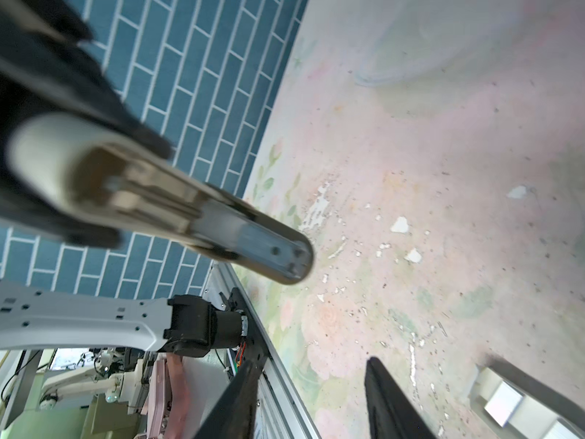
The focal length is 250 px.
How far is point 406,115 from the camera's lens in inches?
11.32

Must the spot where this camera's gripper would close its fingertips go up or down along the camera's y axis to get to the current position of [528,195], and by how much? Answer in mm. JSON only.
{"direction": "up", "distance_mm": 71}

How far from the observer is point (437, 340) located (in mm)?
203

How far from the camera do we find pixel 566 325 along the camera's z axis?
143 mm

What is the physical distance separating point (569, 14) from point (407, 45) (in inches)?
6.18

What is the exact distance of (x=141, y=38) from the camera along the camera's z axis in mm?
544

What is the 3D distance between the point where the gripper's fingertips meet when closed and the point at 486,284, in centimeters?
17.4

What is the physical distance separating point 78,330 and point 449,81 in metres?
0.494

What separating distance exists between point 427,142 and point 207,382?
0.650 metres

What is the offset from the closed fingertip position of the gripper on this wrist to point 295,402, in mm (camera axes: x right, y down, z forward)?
(0, 178, 235)

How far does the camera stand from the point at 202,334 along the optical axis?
398mm

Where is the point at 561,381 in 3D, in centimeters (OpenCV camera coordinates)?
(16.8, 9.4, 13.9)

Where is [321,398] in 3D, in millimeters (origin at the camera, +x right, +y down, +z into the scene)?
(36, 206, 295)

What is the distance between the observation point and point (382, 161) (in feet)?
0.989

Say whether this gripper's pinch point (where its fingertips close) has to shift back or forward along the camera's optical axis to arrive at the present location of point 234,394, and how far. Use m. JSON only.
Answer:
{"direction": "back", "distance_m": 0.018}

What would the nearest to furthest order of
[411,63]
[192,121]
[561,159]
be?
[561,159] → [411,63] → [192,121]

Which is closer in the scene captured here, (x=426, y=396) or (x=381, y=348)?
(x=426, y=396)

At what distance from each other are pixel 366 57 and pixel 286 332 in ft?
1.351

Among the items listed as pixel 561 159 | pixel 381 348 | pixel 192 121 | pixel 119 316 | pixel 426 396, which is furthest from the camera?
pixel 192 121

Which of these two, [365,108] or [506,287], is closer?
[506,287]

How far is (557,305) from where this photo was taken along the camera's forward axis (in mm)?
149

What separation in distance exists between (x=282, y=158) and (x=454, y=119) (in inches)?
13.57

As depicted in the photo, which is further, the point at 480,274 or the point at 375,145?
the point at 375,145

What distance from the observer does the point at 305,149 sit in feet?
1.513

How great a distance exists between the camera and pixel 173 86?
59.0 centimetres

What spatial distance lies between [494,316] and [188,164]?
2.167 ft

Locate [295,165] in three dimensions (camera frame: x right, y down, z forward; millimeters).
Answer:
(8, -95, 480)
